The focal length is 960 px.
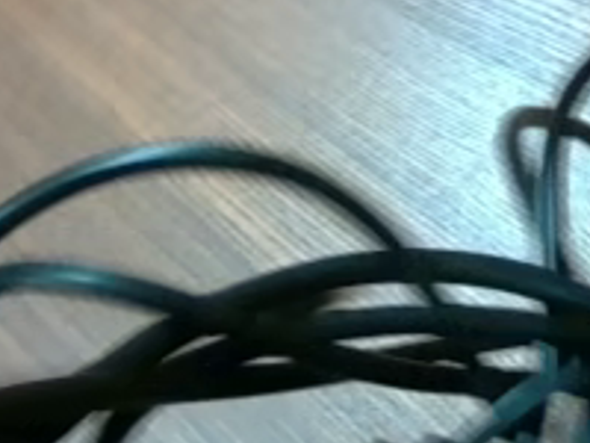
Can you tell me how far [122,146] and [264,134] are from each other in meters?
0.071

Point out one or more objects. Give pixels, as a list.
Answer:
- cables (438,320)

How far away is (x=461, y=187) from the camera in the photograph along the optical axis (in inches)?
12.05

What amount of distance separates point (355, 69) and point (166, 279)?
0.341 ft

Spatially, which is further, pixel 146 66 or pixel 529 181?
pixel 146 66

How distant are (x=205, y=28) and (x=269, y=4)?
0.103 feet

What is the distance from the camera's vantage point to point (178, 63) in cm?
40.2

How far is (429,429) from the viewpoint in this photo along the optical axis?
0.931ft

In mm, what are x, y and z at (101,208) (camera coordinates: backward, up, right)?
(-401, 4, -73)

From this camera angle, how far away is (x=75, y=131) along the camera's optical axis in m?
0.426

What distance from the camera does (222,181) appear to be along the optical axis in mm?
367

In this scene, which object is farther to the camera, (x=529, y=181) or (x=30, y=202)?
(x=30, y=202)

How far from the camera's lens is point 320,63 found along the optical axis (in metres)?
0.358

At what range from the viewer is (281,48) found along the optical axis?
372 mm

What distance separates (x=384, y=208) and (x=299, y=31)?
0.086 meters

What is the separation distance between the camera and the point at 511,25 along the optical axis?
31.4 cm

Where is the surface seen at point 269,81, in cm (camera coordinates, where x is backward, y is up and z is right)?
(-37.0, 5.2, -0.7)
